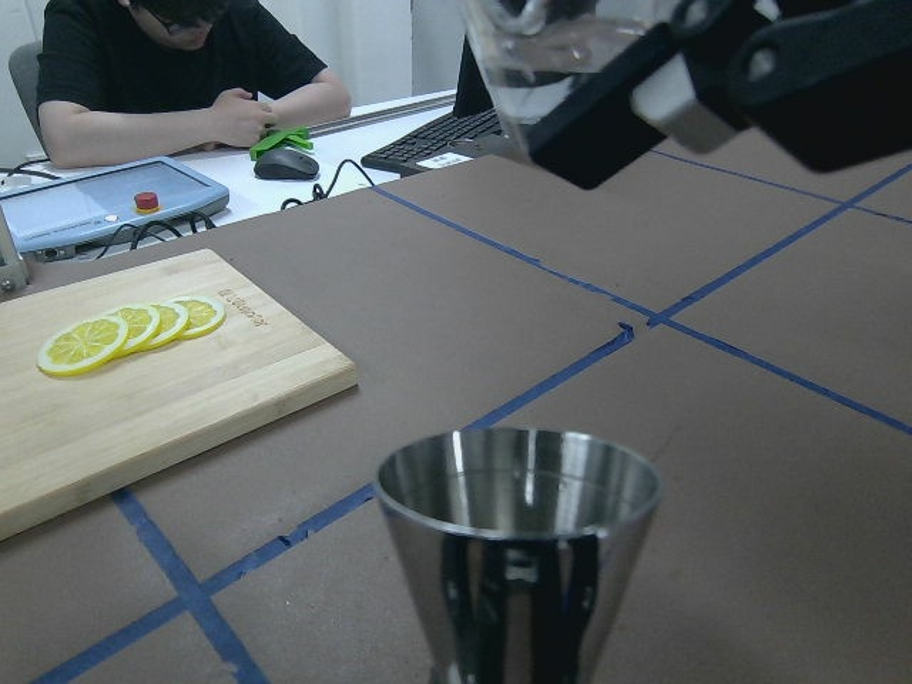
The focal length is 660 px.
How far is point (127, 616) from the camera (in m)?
0.30
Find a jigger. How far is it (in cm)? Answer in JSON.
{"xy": [520, 570], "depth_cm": 9.3}
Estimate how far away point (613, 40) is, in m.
0.14
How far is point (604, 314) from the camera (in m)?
0.55
